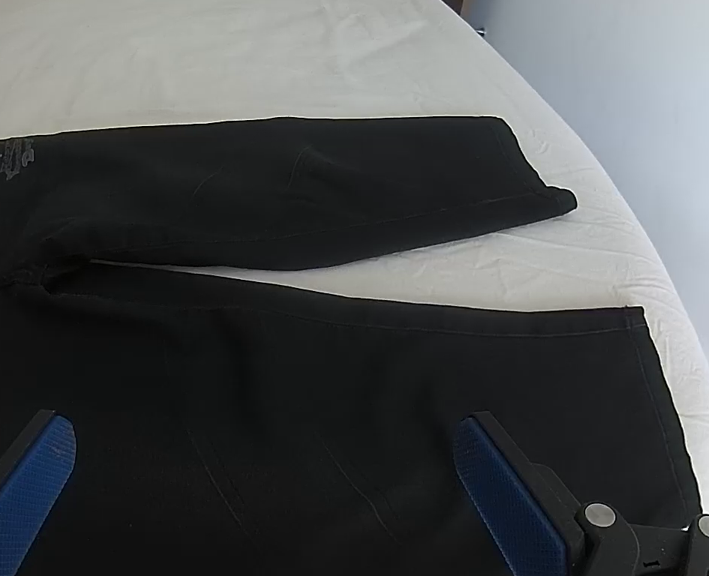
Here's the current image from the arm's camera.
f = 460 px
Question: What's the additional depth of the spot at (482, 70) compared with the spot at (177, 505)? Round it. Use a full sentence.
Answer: Along the optical axis, the spot at (482, 70) lies beyond the spot at (177, 505) by 0.49 m.

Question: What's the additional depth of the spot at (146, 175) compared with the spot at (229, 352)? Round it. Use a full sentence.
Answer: Along the optical axis, the spot at (146, 175) lies beyond the spot at (229, 352) by 0.11 m.

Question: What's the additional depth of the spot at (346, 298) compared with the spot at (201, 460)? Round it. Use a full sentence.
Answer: Along the optical axis, the spot at (346, 298) lies beyond the spot at (201, 460) by 0.09 m.

